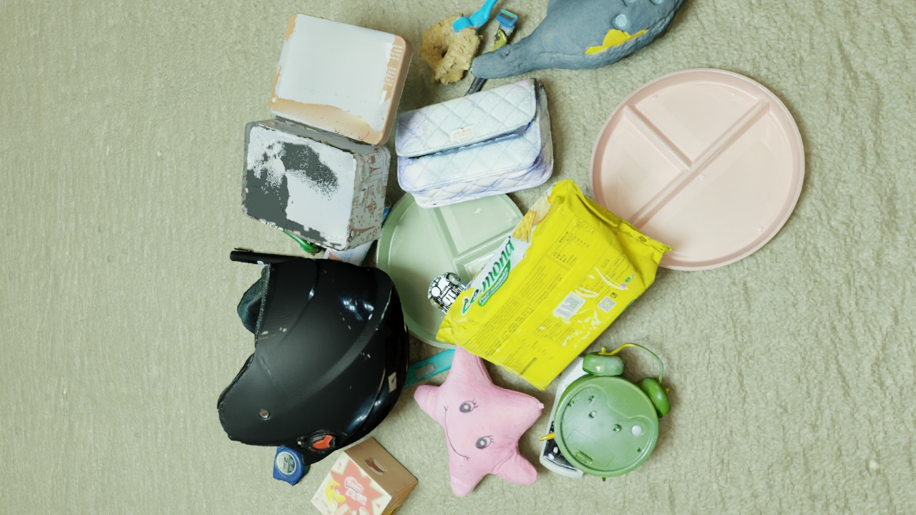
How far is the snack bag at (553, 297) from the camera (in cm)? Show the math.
Opposite edges: (616, 216), (493, 364)
Actual span: about 21.9 cm
Span in the image = sqrt((616 - 493)^2 + (364 - 216)^2) = 192 px
Focal length: about 660 px
Depth = focal length * actual span / span in the image = 660 * 21.9 / 192 = 75.3 cm
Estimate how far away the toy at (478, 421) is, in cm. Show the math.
Opposite edges: (459, 346), (459, 496)
Actual span: about 18.9 cm
Span in the image = 496 - 346 = 150 px
Depth = focal length * actual span / span in the image = 660 * 18.9 / 150 = 83.2 cm
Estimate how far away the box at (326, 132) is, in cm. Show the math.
Opposite edges: (341, 22), (303, 239)
Actual span: about 27.3 cm
Span in the image = sqrt((341 - 303)^2 + (239 - 22)^2) = 220 px
Depth = focal length * actual span / span in the image = 660 * 27.3 / 220 = 81.9 cm
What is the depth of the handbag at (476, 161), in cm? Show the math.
Opposite edges: (396, 163), (550, 128)
Actual span: about 19.8 cm
Span in the image = sqrt((550 - 396)^2 + (163 - 128)^2) = 158 px
Depth = focal length * actual span / span in the image = 660 * 19.8 / 158 = 82.7 cm
